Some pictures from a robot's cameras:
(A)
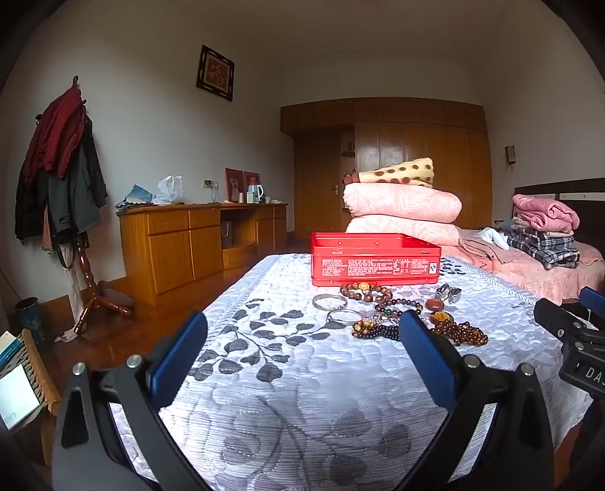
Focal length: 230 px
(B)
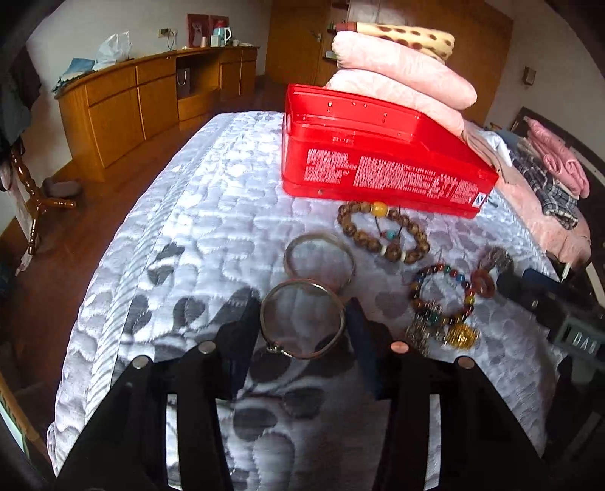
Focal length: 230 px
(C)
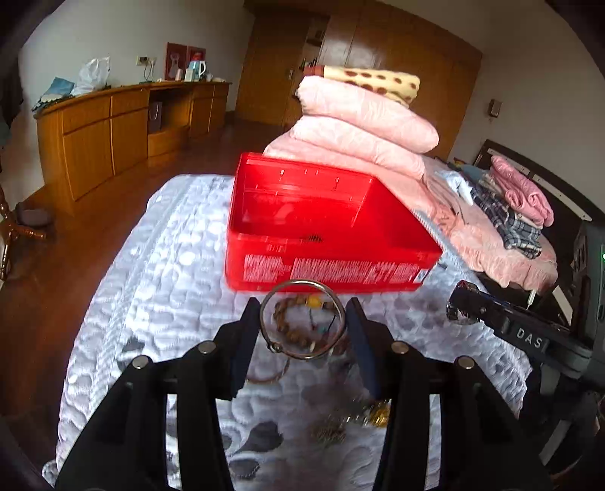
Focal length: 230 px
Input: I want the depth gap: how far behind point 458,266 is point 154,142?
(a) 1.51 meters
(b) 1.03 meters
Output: b
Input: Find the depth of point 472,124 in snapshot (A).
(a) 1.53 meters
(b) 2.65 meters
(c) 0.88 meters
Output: b
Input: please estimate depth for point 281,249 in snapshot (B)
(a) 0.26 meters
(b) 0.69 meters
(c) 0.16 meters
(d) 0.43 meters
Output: c
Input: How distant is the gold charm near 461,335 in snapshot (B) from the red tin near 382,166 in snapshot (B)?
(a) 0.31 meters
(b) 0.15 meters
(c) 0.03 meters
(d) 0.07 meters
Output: b
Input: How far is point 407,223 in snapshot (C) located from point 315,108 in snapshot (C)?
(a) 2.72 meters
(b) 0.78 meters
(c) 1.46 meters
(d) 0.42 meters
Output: b
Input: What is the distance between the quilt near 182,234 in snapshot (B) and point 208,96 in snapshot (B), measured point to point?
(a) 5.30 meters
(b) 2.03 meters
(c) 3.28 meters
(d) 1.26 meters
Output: b
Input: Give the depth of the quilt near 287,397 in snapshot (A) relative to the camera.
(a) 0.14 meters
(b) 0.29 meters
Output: a
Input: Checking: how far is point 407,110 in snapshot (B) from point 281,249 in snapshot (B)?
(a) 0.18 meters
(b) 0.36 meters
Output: b
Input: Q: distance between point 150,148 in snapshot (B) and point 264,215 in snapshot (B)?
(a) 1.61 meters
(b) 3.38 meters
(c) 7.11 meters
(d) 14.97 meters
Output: a
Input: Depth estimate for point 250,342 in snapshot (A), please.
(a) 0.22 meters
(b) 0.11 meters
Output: a
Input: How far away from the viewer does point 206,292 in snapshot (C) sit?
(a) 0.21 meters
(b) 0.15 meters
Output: a
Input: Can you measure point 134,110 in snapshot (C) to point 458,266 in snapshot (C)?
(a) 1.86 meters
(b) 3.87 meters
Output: a
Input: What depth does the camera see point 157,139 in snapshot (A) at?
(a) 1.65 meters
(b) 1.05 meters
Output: a
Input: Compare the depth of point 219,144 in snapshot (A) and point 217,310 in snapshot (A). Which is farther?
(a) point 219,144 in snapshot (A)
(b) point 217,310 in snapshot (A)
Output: a
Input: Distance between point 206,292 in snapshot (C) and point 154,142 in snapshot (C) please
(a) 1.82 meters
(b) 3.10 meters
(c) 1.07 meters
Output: a
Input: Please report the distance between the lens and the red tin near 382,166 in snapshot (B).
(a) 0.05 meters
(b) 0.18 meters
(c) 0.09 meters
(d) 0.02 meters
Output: b
